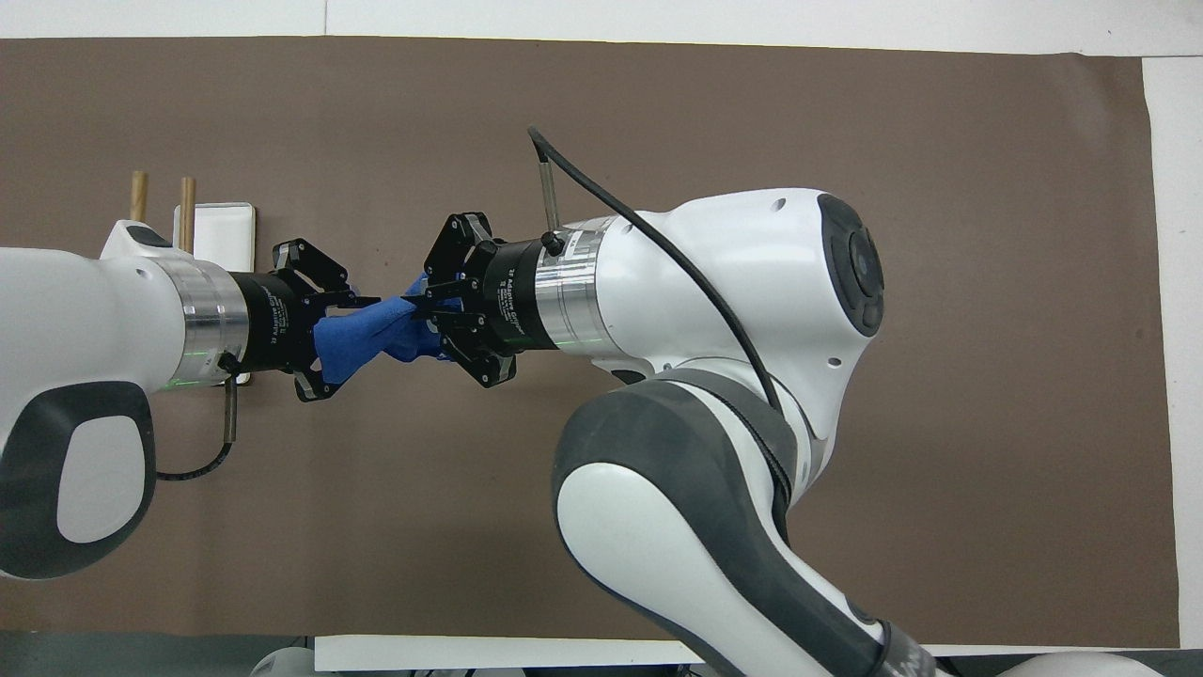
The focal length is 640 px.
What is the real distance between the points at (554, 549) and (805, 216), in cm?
65.2
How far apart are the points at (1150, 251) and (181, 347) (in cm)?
111.2
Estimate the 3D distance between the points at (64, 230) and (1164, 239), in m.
1.490
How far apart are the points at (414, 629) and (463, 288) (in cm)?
56.2
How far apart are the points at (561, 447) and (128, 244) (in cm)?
34.0
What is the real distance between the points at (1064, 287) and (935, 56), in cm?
35.8
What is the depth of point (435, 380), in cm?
84.7
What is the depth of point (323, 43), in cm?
88.2
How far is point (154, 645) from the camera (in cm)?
157.2
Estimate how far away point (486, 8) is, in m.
0.889
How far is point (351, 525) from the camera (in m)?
0.826
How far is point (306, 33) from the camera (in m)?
0.883
